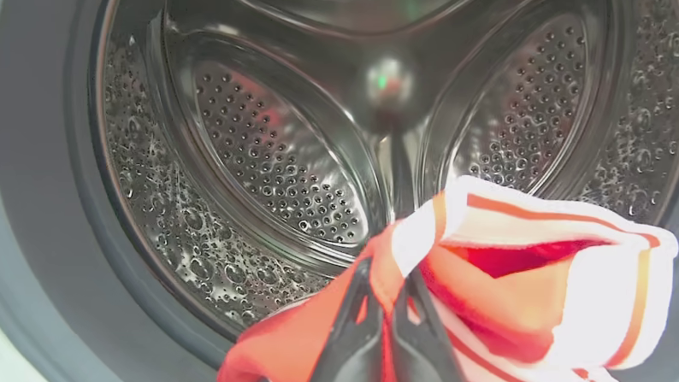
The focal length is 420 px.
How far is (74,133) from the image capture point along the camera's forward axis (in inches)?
7.85

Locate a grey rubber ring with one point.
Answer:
(38, 282)

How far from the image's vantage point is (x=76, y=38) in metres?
0.18

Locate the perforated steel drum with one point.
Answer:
(260, 145)

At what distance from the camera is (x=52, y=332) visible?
0.596 feet

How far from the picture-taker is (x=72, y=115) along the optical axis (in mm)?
195

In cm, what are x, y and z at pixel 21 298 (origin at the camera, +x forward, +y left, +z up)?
(17.5, 12.9, -4.4)

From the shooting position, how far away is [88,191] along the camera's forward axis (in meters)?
0.21

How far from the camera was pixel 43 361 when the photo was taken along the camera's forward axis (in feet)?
0.61

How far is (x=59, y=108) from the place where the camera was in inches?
7.21

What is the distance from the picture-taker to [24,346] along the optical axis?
184 mm

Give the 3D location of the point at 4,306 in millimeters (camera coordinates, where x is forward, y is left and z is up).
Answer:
(176, 136, -47)
